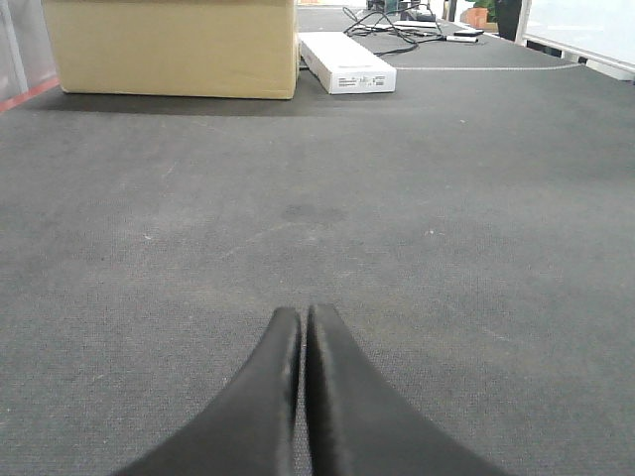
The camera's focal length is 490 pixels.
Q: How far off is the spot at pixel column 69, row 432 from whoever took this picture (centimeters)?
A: 28.2cm
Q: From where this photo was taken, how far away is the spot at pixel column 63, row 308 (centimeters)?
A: 38.1cm
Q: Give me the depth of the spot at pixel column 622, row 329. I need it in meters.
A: 0.364m
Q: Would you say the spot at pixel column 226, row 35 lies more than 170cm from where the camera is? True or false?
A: false
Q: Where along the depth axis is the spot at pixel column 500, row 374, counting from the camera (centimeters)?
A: 32.5cm
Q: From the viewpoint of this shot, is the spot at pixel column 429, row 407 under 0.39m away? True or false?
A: true
